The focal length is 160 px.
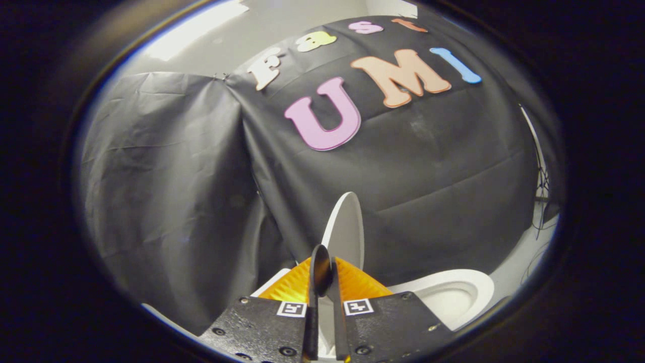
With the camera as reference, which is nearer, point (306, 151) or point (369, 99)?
point (369, 99)

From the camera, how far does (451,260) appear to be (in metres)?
0.450

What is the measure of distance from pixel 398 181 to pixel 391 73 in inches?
18.22

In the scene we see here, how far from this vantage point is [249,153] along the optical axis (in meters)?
0.688

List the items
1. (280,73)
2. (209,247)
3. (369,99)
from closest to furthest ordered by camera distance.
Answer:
1. (209,247)
2. (369,99)
3. (280,73)

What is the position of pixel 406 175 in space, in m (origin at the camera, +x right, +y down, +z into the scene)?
(0.261, -0.037, 0.491)

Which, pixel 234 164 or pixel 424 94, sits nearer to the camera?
pixel 424 94

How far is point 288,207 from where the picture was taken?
646 mm

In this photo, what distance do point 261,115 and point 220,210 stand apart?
55.8cm

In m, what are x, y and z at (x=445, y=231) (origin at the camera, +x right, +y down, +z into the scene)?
(0.440, 0.195, 0.459)

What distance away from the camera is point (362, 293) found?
0.081 metres

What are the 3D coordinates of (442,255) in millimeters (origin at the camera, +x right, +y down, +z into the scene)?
(468, 329, 471)

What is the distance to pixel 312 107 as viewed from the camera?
1.943 ft

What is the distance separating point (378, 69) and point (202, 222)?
87.5cm

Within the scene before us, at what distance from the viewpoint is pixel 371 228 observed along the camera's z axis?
1.854ft

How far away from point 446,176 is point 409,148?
0.172m

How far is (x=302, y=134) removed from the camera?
2.054 feet

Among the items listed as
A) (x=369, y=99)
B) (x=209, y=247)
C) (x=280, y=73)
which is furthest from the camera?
(x=280, y=73)

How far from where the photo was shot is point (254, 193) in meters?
0.636

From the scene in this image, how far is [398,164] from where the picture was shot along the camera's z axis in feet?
1.629

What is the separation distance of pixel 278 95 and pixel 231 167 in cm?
45.4

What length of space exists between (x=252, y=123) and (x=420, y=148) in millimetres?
767

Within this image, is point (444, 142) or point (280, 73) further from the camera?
point (280, 73)
